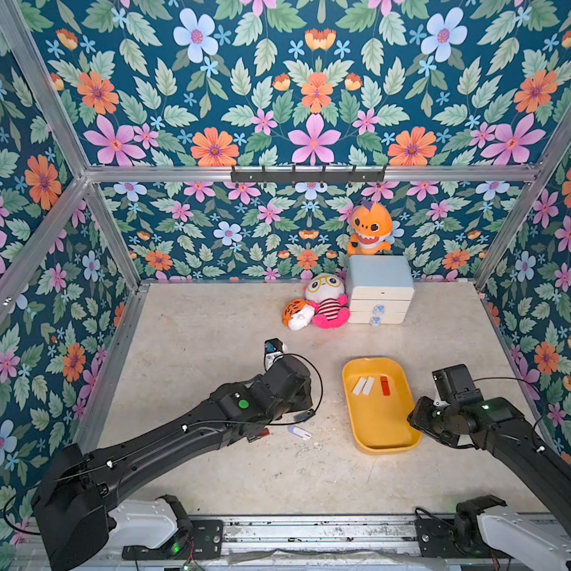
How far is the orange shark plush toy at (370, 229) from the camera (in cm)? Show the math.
True span ~ 10.6 cm
Edges: (351, 229), (390, 229)
Span in pixels = 390 - 351 = 39 px
Focal length ~ 360 px
Depth = focal length * true span / span in pixels = 360 * 10.6 / 39 = 97.8 cm
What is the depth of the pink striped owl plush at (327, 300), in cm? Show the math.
True span ~ 18.5 cm
Edges: (321, 272), (333, 329)
Span in pixels = sqrt((333 - 321)**2 + (329 - 272)**2) = 58 px
Depth = focal length * true span / span in pixels = 360 * 18.5 / 58 = 114.8 cm
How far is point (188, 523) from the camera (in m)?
0.66
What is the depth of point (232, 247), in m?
1.16
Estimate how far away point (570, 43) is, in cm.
74.6
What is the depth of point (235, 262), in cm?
121.2
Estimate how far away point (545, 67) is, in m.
0.78
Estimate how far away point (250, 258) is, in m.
1.19
